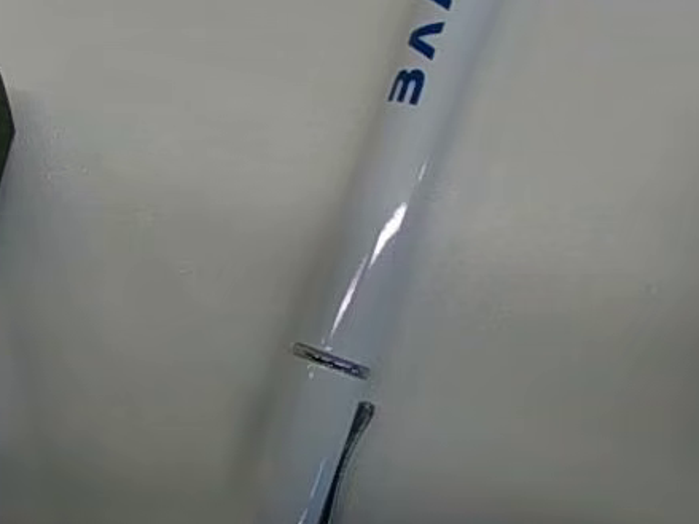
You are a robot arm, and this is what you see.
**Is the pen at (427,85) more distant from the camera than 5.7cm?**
Yes

